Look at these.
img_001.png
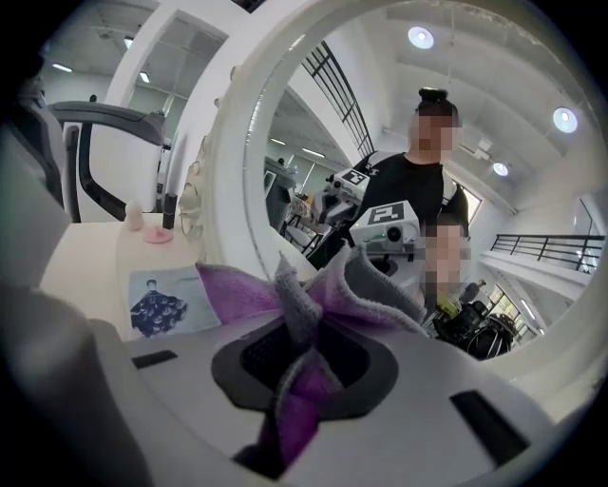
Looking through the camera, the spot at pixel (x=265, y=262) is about 14 centimetres away.
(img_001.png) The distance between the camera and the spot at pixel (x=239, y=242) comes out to 13 centimetres.
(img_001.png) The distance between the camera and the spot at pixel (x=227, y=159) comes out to 13 centimetres.
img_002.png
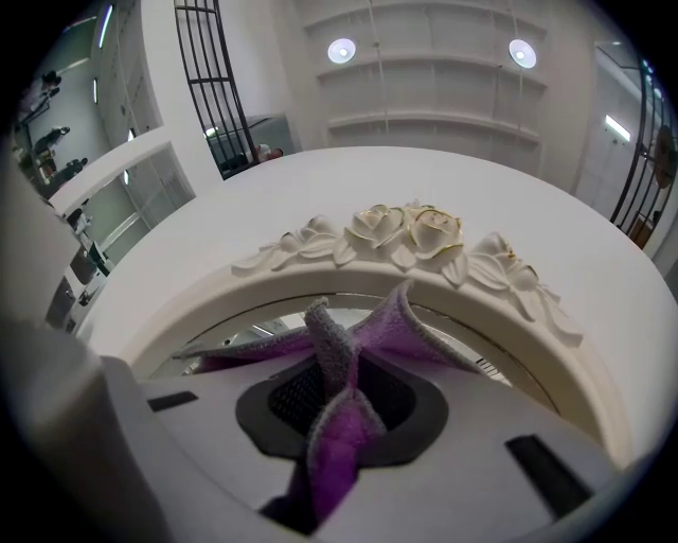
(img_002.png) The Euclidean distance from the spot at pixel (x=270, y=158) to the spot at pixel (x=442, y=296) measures 347 centimetres.
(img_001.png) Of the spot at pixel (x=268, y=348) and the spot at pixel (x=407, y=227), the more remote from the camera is the spot at pixel (x=407, y=227).
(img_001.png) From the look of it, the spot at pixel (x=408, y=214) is 16 centimetres from the camera.
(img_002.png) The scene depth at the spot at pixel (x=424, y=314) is 13 centimetres.
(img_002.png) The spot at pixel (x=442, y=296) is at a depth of 11 centimetres.
